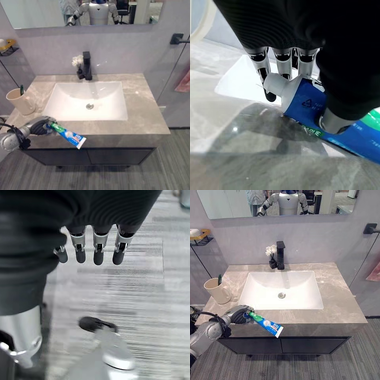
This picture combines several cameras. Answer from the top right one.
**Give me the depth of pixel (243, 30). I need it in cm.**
8.2

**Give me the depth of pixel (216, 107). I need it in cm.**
14.4

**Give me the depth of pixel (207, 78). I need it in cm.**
20.5

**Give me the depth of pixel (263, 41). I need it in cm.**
9.1

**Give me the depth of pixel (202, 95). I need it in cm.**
15.8

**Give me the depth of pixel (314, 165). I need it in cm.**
12.9

